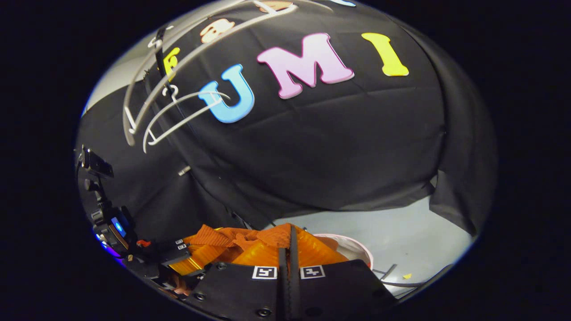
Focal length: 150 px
Q: So how far away from us is the surface at (296, 203) in this picture?
A: Roughly 989 mm.
Q: So how far away from us is the surface at (219, 196) in this picture?
A: Roughly 1024 mm.
Q: So how far away from us is the surface at (378, 101) in this picture?
A: Roughly 469 mm.
Q: So how far away from us is the surface at (206, 169) in this picture?
A: Roughly 929 mm.
